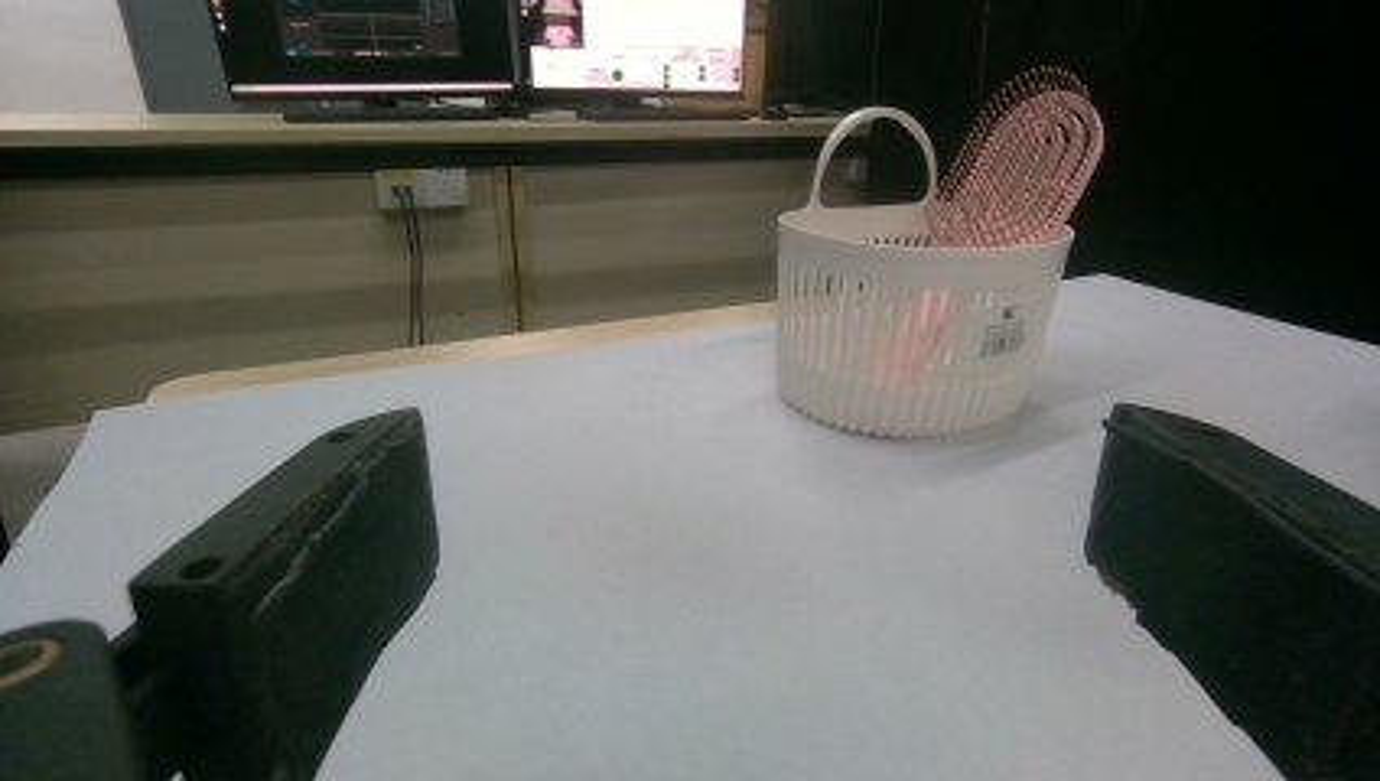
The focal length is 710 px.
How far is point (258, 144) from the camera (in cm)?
120.6
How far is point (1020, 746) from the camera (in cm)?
19.8
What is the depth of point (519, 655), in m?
0.225
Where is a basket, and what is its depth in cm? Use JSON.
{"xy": [912, 320], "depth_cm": 33.1}
